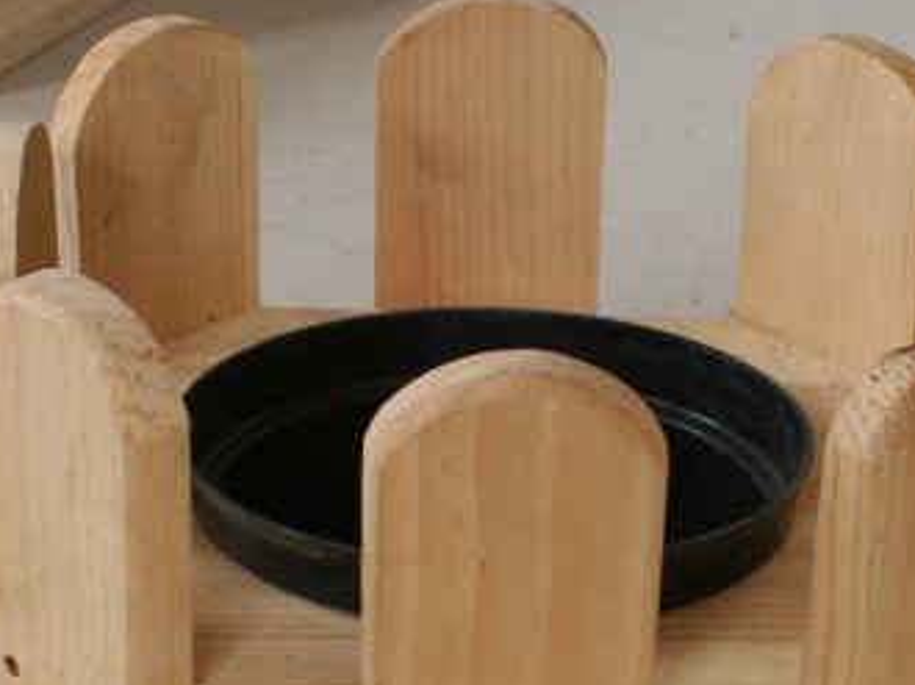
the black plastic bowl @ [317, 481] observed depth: 1.55 m
